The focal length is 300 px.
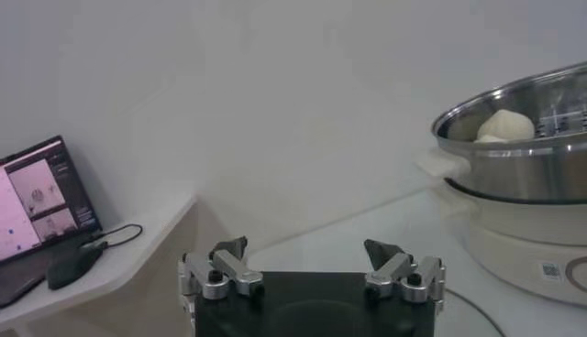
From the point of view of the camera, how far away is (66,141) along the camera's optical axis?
2.377 ft

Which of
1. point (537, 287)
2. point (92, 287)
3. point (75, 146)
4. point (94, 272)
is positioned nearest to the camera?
point (537, 287)

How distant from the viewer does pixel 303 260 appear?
66.4 cm

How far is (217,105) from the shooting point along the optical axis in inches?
27.28

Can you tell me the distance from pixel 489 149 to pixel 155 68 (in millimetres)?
662

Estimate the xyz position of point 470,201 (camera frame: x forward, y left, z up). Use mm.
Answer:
(390, -228, -41)

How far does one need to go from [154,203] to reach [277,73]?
1.470ft

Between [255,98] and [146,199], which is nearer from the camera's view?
[255,98]

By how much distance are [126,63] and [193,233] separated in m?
0.434

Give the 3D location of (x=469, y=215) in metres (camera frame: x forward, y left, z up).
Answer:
(0.405, -0.236, -0.062)

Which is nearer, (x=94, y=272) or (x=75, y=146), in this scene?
(x=94, y=272)

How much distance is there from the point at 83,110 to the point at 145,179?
0.693 ft

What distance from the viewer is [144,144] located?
72.2 centimetres

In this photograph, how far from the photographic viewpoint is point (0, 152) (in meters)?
0.736

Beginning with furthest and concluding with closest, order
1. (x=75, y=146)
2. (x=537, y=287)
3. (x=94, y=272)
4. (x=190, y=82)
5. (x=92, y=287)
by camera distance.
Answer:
(x=75, y=146) > (x=190, y=82) > (x=94, y=272) > (x=92, y=287) > (x=537, y=287)

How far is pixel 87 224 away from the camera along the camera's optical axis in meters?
0.733

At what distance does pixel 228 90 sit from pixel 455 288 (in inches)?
22.74

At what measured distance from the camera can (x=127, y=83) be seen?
0.684 metres

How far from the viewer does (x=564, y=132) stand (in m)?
0.453

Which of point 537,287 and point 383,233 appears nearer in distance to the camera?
point 537,287

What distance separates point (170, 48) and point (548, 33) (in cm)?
81.3

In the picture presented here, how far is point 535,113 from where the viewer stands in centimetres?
47.9

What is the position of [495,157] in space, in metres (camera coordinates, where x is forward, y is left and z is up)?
(0.333, -0.223, 0.013)
